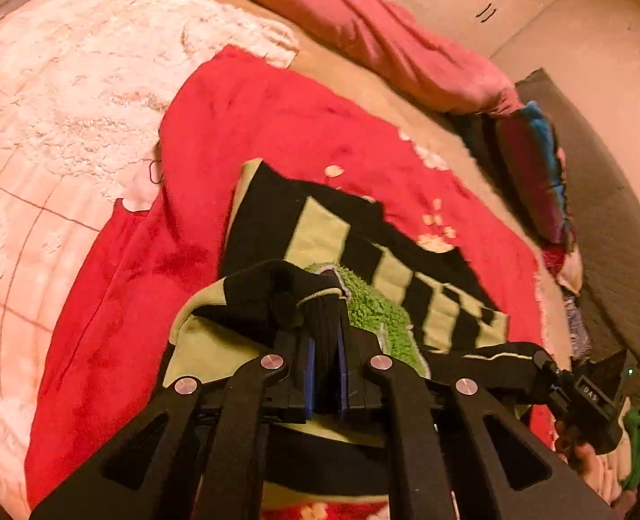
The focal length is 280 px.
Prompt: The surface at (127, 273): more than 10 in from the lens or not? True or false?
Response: False.

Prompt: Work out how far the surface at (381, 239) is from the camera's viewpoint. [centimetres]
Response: 27 cm.

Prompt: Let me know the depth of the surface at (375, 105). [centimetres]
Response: 45 cm.

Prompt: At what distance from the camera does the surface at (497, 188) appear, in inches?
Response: 26 in.

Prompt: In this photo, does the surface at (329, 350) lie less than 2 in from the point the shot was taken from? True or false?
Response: False.

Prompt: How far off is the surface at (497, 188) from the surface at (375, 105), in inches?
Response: 19 in.

